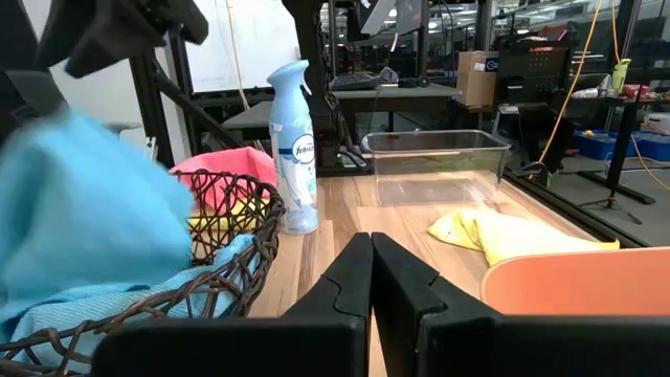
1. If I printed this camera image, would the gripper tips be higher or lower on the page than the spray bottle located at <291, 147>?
In the camera image, the gripper tips appear lower than the spray bottle located at <291, 147>.
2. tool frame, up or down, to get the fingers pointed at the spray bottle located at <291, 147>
It's down.
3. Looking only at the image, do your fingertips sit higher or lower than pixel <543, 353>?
The fingertips are higher in the image.
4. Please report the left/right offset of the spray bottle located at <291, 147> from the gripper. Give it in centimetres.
Estimate: 7.8 centimetres to the left.
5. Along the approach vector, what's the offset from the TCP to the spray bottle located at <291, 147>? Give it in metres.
Roughly 0.361 metres ahead of the tips.
